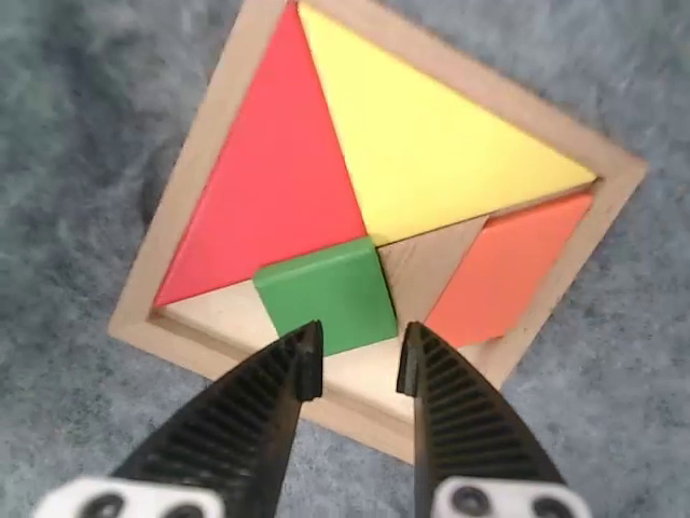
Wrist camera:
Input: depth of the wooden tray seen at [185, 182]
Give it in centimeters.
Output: It's 14.2 centimeters away.
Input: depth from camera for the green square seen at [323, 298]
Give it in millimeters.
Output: Somewhere near 148 millimeters.
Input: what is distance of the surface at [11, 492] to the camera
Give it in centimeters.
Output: Estimated at 17.8 centimeters.
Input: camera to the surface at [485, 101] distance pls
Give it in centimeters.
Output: Depth: 13.9 centimeters.
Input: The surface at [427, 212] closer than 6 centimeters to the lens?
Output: No
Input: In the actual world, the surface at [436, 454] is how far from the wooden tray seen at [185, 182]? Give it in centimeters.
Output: I get 10.2 centimeters.
